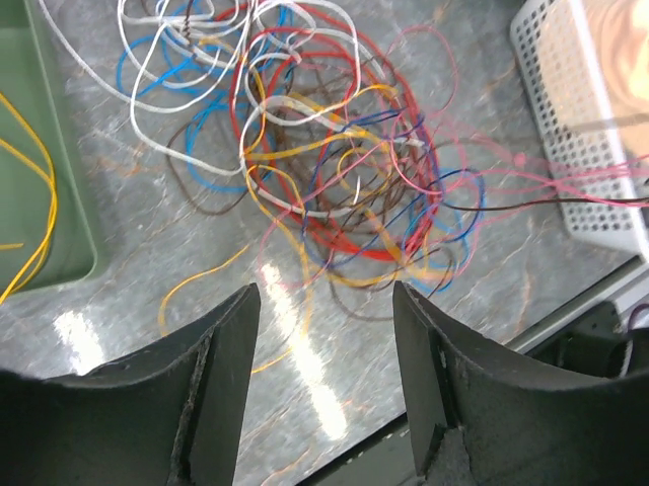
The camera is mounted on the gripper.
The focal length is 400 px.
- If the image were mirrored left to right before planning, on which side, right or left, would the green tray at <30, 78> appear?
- right
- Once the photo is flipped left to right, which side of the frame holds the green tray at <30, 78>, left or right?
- right
